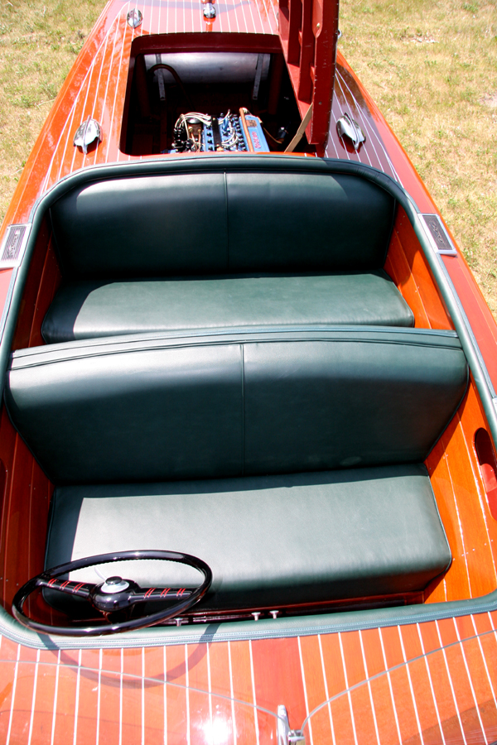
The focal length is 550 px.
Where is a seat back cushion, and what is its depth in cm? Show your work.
Pixel: (234, 401)
Edge pixels: (12, 415), (462, 391)
Size in pixels = sqrt((462 - 12)**2 + (415 - 391)**2) = 451 px
Real size ~ 120.8 cm
Distance = focal length * real size / size in pixels = 550 * 120.8 / 451 = 147.3 cm
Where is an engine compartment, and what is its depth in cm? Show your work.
Pixel: (208, 98)
Edge pixels: (127, 95), (294, 100)
Size in pixels = sqrt((294 - 127)**2 + (100 - 95)**2) = 167 px
Real size ~ 84.7 cm
Distance = focal length * real size / size in pixels = 550 * 84.7 / 167 = 279.0 cm
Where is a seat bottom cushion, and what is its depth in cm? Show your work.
Pixel: (263, 534)
Edge pixels: (51, 534), (446, 537)
Size in pixels = sqrt((446 - 51)**2 + (537 - 534)**2) = 395 px
Real size ~ 108.7 cm
Distance = focal length * real size / size in pixels = 550 * 108.7 / 395 = 151.4 cm
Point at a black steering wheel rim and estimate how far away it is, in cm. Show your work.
Pixel: (112, 626)
Edge pixels: (12, 608), (211, 578)
Size in pixels = sqrt((211 - 12)**2 + (608 - 578)**2) = 201 px
Real size ~ 41.5 cm
Distance = focal length * real size / size in pixels = 550 * 41.5 / 201 = 113.6 cm
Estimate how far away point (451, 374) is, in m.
1.500
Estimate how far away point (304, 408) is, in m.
1.496
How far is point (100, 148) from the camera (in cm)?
196.9
